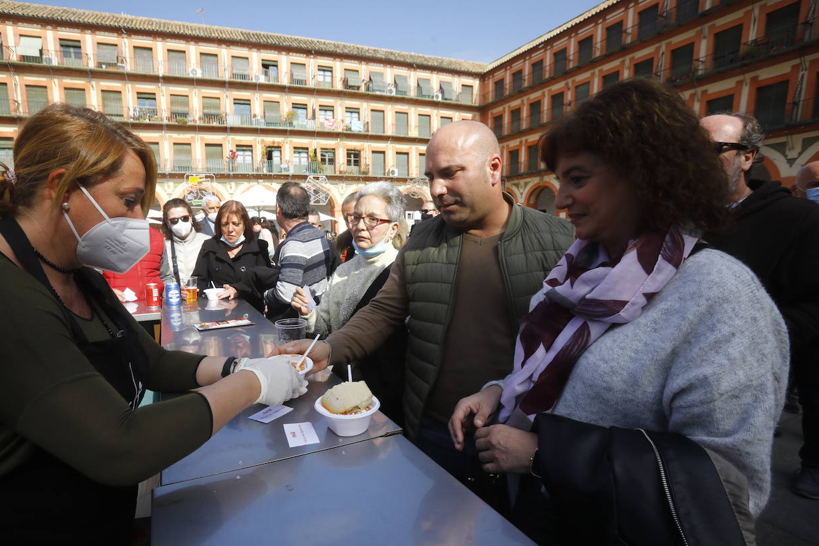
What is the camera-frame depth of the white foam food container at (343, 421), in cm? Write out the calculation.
Edge pixels: (314, 404), (379, 407)
Actual size across the line of sight ≈ 21.3 cm
Size in pixels = sqrt((379 - 314)^2 + (407 - 404)^2) = 65 px
Focal length ≈ 430 px
Depth = focal length * actual size / size in pixels = 430 * 21.3 / 65 = 140.9 cm
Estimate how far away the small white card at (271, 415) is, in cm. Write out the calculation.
Edge pixels: (248, 417), (293, 409)
Actual size across the line of sight ≈ 17.1 cm
Size in pixels = sqrt((293 - 248)^2 + (417 - 409)^2) = 46 px
Depth = focal length * actual size / size in pixels = 430 * 17.1 / 46 = 159.8 cm
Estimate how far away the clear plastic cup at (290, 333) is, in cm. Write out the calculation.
Edge pixels: (274, 326), (307, 326)
Actual size across the line of sight ≈ 16.4 cm
Size in pixels = 307 - 274 = 33 px
Depth = focal length * actual size / size in pixels = 430 * 16.4 / 33 = 213.7 cm
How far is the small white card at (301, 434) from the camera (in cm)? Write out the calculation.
Edge pixels: (285, 436), (315, 431)
Actual size across the line of sight ≈ 10.2 cm
Size in pixels = sqrt((315 - 285)^2 + (436 - 431)^2) = 30 px
Depth = focal length * actual size / size in pixels = 430 * 10.2 / 30 = 146.2 cm
